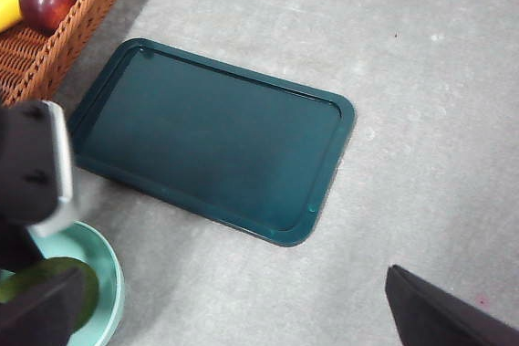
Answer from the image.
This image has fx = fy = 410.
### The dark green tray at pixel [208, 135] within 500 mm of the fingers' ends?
yes

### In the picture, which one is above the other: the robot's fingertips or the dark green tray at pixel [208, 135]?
the dark green tray at pixel [208, 135]

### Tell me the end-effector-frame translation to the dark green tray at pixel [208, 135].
26 mm left; 35 mm down; 296 mm forward

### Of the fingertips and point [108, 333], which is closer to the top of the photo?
the fingertips

